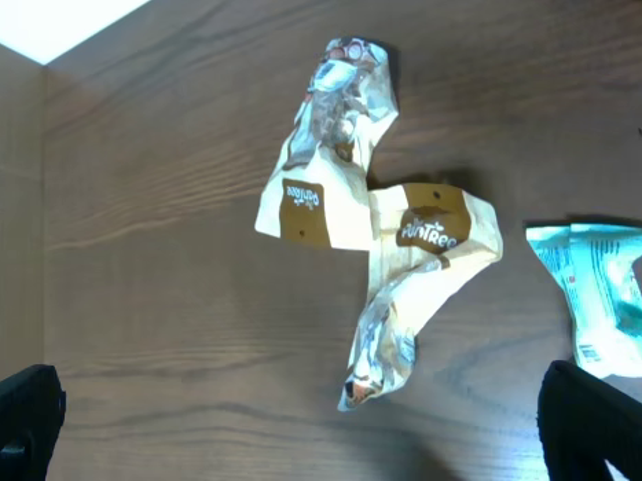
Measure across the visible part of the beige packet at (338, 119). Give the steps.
Real span ≈ 21.6 cm
Edge pixels: (311, 243), (356, 39)
Span in pixels = sqrt((356 - 311)^2 + (243 - 39)^2) = 209 px
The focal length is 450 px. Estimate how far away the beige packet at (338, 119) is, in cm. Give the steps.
Depth = focal length * real span / span in pixels = 450 * 21.6 / 209 = 46.5 cm
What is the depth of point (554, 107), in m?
0.38
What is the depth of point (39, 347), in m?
0.68
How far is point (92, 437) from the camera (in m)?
0.61
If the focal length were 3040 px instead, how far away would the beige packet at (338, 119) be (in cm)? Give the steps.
Depth = focal length * real span / span in pixels = 3040 * 21.6 / 209 = 314.2 cm
